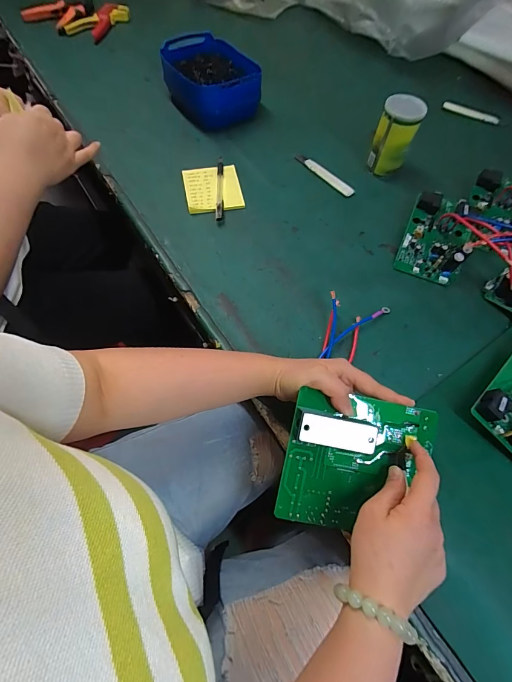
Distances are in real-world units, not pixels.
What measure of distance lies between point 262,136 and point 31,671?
0.812 meters

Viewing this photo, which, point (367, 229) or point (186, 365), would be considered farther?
point (367, 229)

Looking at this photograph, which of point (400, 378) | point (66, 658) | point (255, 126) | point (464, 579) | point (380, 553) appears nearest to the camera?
point (66, 658)

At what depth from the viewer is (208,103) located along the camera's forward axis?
2.225 feet

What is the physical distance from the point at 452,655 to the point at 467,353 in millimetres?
339

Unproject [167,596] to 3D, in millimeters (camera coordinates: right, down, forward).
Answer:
(-57, 166, 224)

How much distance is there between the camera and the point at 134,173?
639mm

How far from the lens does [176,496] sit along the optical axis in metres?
0.456

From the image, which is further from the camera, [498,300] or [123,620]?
[498,300]

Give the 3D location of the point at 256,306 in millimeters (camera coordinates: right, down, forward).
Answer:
(0, -50, 509)

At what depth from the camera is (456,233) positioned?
1.829ft

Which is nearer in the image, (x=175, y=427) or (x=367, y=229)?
(x=175, y=427)

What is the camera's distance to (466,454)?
1.386ft

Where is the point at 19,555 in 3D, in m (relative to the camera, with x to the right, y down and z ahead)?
(-0.114, 0.103, 0.166)

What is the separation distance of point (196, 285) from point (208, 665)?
41.8 cm

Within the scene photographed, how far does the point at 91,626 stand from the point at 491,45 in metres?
1.118

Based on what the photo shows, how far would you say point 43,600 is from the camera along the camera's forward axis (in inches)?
6.46

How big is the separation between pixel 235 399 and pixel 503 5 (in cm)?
92.8

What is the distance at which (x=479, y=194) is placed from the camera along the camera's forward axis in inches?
23.61

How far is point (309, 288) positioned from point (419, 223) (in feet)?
0.731

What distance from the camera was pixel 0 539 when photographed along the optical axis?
0.163m

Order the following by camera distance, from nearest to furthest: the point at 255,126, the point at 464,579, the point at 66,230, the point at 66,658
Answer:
the point at 66,658, the point at 464,579, the point at 255,126, the point at 66,230

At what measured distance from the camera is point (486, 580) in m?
0.357
